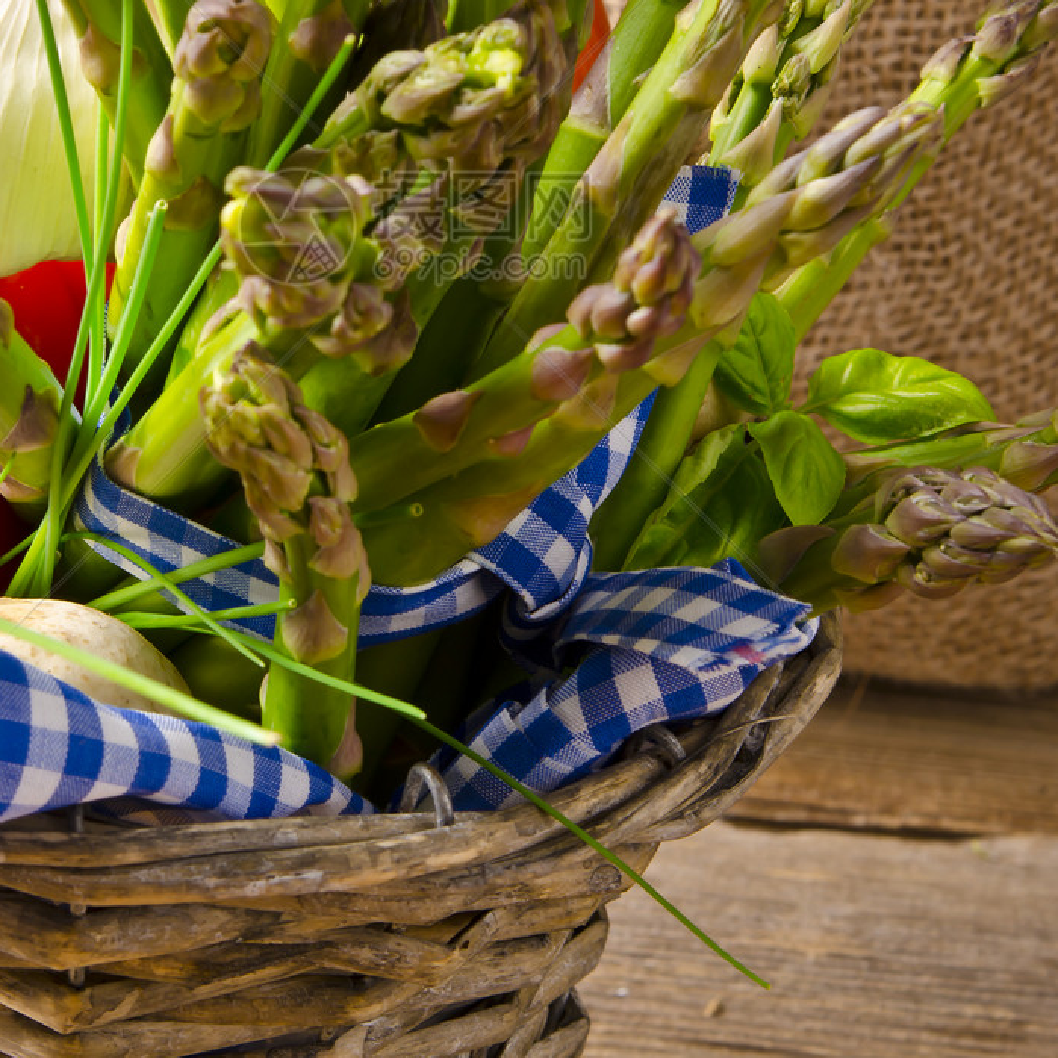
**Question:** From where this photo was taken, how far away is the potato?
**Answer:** 36.4 centimetres

